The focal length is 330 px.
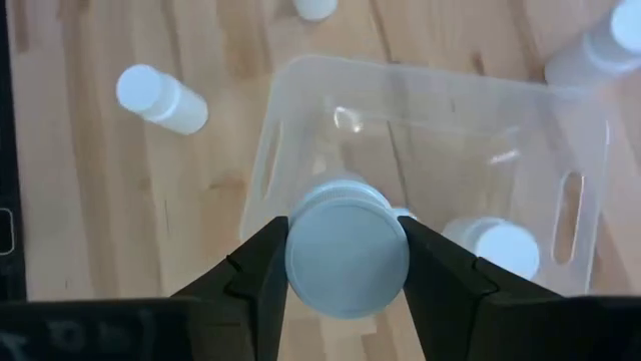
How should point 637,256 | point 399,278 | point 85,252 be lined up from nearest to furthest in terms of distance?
point 399,278 → point 637,256 → point 85,252

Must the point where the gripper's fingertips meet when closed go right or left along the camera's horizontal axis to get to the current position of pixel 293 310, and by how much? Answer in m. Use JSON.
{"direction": "left", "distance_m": 0.031}

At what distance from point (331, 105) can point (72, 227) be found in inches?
10.78

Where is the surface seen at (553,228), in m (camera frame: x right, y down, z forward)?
(0.187, 0.039, 0.257)

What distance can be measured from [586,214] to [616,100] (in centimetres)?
9.4

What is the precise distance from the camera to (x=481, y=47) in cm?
27.8

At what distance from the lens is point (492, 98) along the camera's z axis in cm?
27.3

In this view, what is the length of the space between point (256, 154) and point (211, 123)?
53mm

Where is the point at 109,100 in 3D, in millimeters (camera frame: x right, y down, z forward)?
(-206, -77, 321)

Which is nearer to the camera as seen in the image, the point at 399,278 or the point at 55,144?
the point at 399,278

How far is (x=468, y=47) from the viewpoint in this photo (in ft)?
0.916

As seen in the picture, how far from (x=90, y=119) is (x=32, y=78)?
8.6cm

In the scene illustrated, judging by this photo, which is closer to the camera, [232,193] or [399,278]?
[399,278]

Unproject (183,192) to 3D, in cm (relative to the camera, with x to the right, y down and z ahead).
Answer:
(-12.4, 1.2, 30.0)

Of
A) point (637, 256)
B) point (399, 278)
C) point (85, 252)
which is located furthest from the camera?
point (85, 252)

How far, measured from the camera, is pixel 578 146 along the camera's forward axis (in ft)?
0.861

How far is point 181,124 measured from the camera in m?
0.280

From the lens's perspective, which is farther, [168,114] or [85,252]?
[85,252]

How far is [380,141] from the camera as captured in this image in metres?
0.280

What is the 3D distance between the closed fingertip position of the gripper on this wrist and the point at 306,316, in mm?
194

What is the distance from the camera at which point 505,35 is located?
276mm

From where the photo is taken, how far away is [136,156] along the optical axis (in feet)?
1.018

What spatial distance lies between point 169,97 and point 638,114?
36.8cm

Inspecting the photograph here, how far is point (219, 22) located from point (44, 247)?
0.277 metres

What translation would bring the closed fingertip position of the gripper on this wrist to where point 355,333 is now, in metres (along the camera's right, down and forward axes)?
(0.020, 0.108, 0.158)

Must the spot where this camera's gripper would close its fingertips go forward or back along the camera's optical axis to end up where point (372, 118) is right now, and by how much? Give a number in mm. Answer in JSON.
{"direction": "forward", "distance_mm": 173}

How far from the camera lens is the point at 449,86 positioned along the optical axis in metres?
0.279
